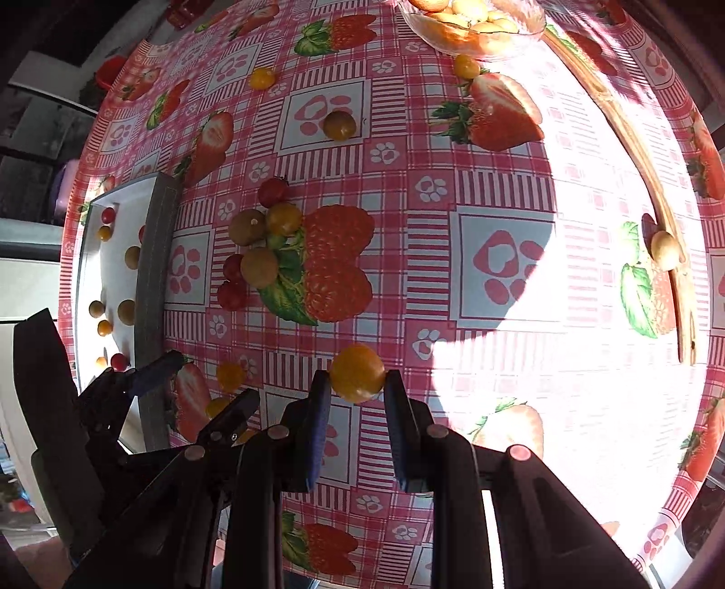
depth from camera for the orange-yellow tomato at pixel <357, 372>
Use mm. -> 109 mm
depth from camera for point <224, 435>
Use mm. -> 130 mm
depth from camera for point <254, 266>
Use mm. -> 164 mm
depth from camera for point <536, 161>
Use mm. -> 134 mm
